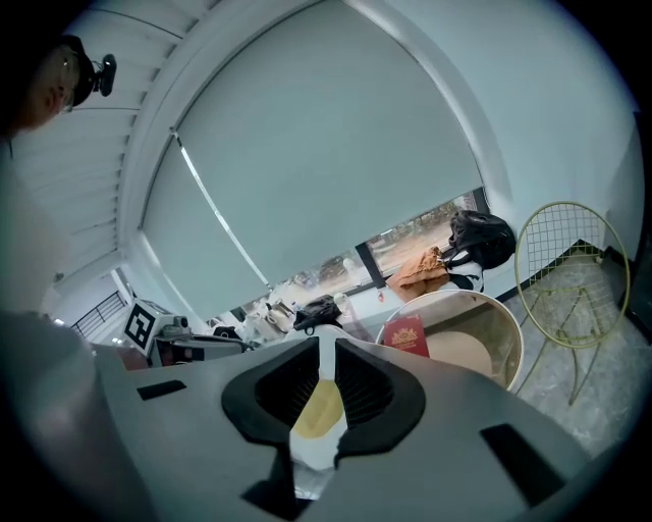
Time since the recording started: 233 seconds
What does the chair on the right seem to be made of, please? It seems to be made of gold-coloured metal wire.
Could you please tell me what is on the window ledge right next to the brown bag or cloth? A black bag
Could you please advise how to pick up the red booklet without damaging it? Grip it gently, without bending it
For this image, determine the depth of the book at (x=404, y=335). Tell me briefly. The book at (x=404, y=335) sits 56.2 cm from the camera.
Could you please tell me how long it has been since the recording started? 233 seconds
